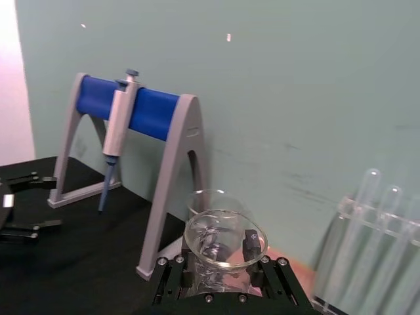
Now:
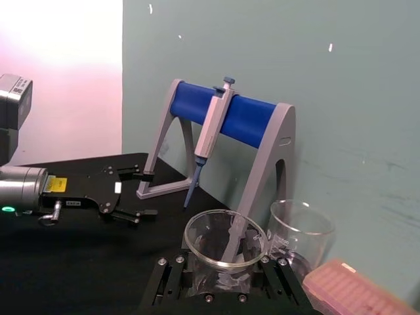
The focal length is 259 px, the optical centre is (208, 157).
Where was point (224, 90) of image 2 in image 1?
[127, 84]
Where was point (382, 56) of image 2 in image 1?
[272, 46]
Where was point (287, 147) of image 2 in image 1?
[195, 137]
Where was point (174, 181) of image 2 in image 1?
[92, 184]
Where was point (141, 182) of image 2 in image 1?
[51, 190]
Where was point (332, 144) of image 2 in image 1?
[239, 131]
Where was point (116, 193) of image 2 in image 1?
[5, 207]
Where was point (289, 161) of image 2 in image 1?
[200, 152]
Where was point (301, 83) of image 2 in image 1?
[207, 73]
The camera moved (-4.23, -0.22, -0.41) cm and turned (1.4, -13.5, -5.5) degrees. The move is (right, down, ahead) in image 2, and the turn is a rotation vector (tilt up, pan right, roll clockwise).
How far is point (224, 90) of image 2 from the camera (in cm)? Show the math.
Match in image 1: (127, 84)
Lens distortion: small
Corrected for the turn = (127, 84) rotated by (-1.4, 13.5, 5.5) degrees = (197, 89)
Disparity in x = 197 - 224 = -27 px
Pixels from centre = 197 - 208 = -11 px
Depth = (focal length · move right - pixels from centre · move ahead) / disparity = (259 · (-4.23) - (-11) · (-0.41)) / (-27) = (-1095.57 - 4.51) / (-27) = -1100.08 / (-27) = 40.7 cm
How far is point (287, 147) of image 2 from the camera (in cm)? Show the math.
Match in image 1: (195, 137)
Lens distortion: small
Corrected for the turn = (195, 137) rotated by (-1.4, 13.5, 5.5) degrees = (258, 145)
Disparity in x = 258 - 287 = -29 px
Pixels from centre = 258 - 208 = 50 px
Depth = (focal length · move right - pixels from centre · move ahead) / disparity = (259 · (-4.23) - 50 · (-0.41)) / (-29) = (-1095.57 - (-20.5)) / (-29) = -1075.07 / (-29) = 37.1 cm
